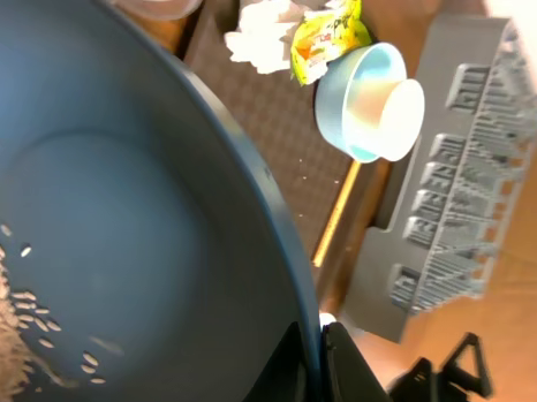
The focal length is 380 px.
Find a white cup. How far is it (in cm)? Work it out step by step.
Pixel: (384, 101)
Edges: (385, 81), (385, 158)
Size in the image = 158 - 81 = 77 px
Real size ≈ 6.9 cm
Depth = focal length · real size / size in the image = 380 · 6.9 / 77 = 34.1 cm
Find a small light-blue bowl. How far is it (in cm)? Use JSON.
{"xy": [373, 62], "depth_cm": 37.5}
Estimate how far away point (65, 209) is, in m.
0.129
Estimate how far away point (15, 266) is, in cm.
13.8
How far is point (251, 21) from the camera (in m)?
0.262
